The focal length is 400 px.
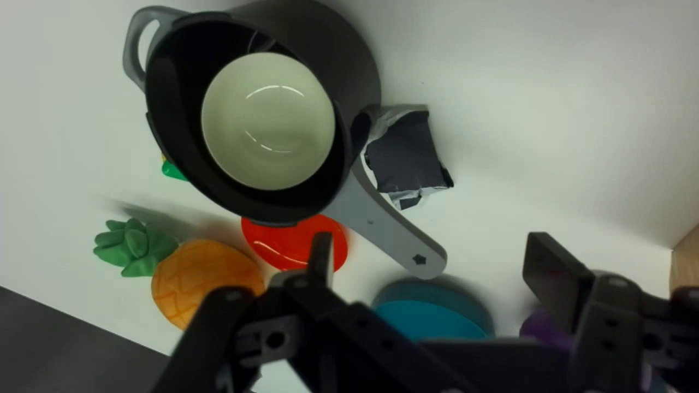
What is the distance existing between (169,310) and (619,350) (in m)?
0.340

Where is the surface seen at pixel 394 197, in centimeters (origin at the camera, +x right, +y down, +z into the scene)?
(3.0, 0.0, 28.1)

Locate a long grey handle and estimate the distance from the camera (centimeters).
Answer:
(390, 235), 21.6 centimeters

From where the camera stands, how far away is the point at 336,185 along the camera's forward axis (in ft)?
0.677

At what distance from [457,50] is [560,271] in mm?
141

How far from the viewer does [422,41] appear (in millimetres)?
228

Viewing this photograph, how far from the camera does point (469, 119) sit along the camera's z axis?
0.808ft

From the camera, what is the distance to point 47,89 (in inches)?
13.43

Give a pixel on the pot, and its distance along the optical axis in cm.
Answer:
(333, 60), 19.1 cm

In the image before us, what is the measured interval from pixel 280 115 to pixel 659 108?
216 mm

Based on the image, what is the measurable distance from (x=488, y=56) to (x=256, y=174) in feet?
0.502

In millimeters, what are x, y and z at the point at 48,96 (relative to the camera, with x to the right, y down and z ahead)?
(-261, -87, 346)

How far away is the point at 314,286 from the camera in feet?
0.386

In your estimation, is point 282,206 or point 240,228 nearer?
point 282,206

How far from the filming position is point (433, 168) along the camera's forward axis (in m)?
0.261

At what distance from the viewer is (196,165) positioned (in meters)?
0.240

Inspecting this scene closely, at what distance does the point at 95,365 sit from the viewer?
1089 millimetres

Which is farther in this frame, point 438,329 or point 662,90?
point 438,329

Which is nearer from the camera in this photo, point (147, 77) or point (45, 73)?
point (147, 77)
